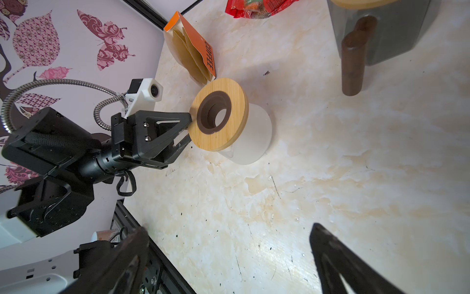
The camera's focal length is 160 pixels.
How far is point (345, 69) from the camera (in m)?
0.166
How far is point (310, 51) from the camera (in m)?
0.262
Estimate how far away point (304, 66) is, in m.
0.264
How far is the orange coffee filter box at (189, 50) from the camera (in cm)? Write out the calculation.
Physical span ≈ 8.7 cm
Edges: (177, 61), (203, 38)
Span in pixels = sqrt((203 - 177)^2 + (61 - 38)^2) = 35 px
Distance = focal length * physical span / span in pixels = 160 * 8.7 / 35 = 39.8 cm
